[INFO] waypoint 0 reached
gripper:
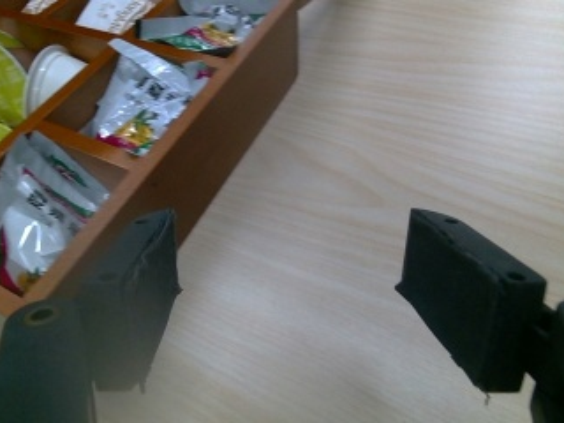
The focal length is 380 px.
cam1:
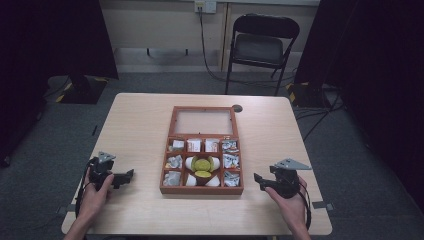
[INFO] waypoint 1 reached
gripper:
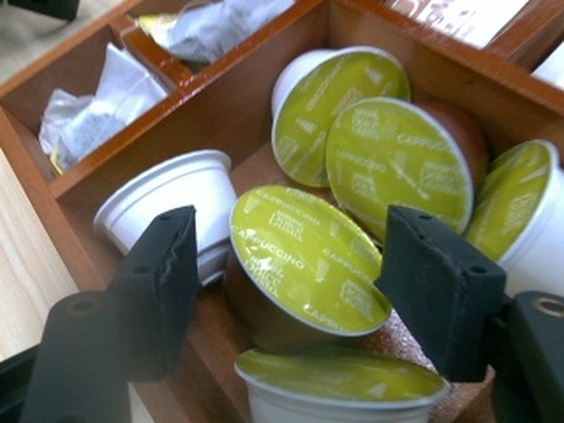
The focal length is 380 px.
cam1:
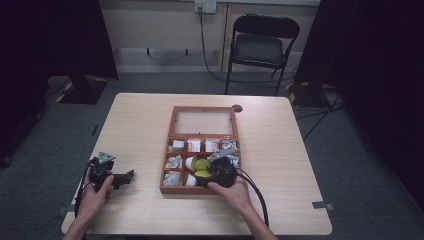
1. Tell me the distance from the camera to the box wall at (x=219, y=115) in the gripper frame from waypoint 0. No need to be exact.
17 centimeters
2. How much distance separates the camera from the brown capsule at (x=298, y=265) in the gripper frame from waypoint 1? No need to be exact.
10 centimeters
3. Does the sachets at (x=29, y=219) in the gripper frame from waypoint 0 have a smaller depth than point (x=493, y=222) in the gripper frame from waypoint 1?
nope
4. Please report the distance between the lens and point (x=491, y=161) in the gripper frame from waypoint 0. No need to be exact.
20 centimeters
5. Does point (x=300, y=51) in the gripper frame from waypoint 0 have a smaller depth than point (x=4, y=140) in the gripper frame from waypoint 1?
nope
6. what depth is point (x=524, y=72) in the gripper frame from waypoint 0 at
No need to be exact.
23 centimeters
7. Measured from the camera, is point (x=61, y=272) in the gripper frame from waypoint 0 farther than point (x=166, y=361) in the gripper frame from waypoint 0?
nope
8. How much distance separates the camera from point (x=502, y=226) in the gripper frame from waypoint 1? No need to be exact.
10 centimeters
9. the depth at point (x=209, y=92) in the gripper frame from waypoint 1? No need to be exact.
13 centimeters
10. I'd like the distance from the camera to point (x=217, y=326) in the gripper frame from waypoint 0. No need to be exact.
16 centimeters
